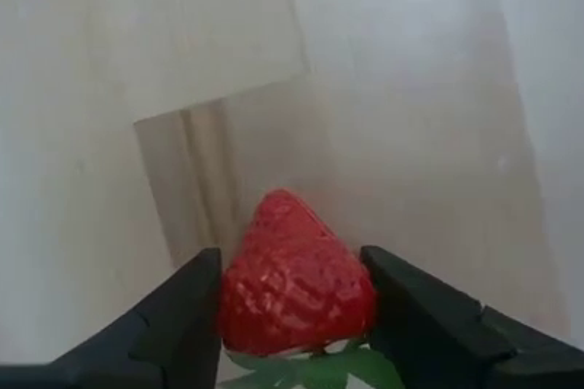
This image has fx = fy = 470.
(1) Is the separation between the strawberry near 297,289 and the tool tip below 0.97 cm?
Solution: nope
